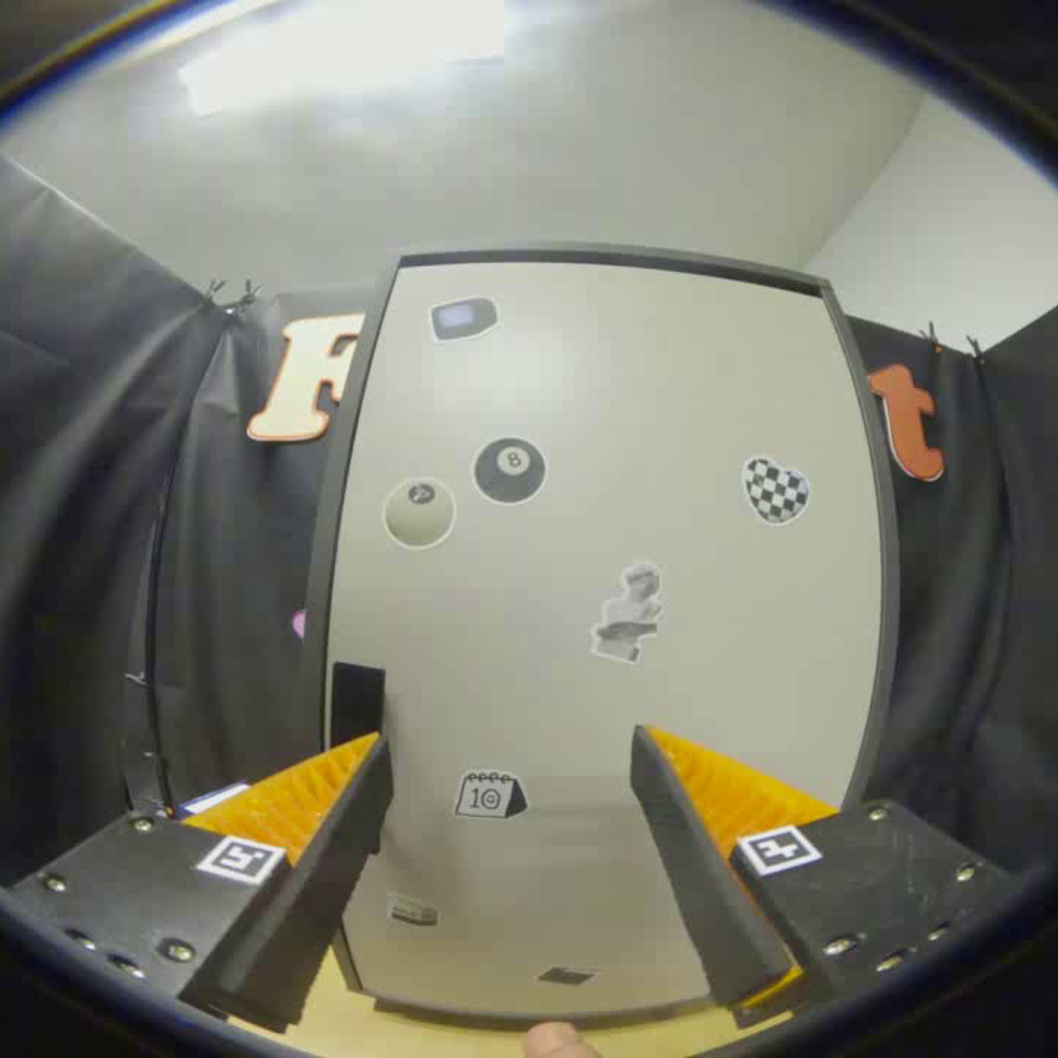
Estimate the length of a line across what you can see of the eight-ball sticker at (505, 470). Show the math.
Real size ≈ 4.1 cm
Edge pixels: (473, 470), (545, 470)
Apparent size = 545 − 473 = 72 px
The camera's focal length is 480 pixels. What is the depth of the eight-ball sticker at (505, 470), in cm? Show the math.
Depth = focal length × real size / apparent size = 480 × 4.1 / 72 = 27.3 cm
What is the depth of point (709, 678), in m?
0.242
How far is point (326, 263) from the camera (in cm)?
163.2
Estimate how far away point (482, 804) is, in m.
0.234
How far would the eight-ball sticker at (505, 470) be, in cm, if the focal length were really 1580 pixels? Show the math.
Depth = focal length × real size / apparent size = 1580 × 4.1 / 72 = 90.0 cm
